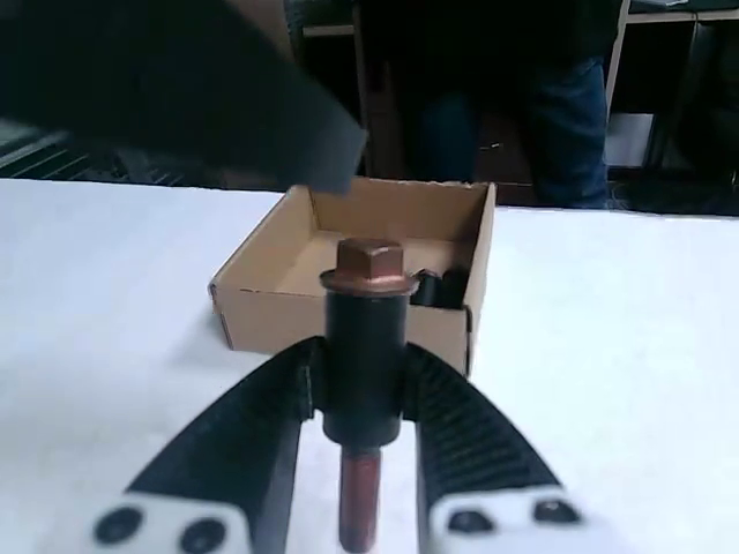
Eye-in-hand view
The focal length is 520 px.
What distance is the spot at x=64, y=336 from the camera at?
346 millimetres.
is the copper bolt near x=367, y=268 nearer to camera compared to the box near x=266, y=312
Yes.
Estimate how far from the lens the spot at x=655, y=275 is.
364 millimetres.
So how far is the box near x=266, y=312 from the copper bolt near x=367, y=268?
191 millimetres.
